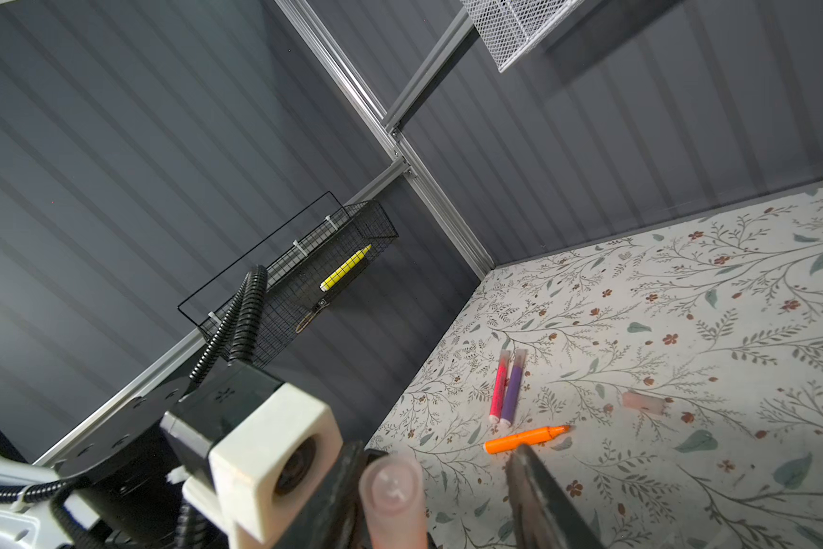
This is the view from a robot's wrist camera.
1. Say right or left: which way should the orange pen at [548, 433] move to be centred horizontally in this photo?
left
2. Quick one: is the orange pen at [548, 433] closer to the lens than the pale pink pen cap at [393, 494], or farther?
farther
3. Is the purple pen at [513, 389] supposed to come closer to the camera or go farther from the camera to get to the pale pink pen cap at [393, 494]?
closer
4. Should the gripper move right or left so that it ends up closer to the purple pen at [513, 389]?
right
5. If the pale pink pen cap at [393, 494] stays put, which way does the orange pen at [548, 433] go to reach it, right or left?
left
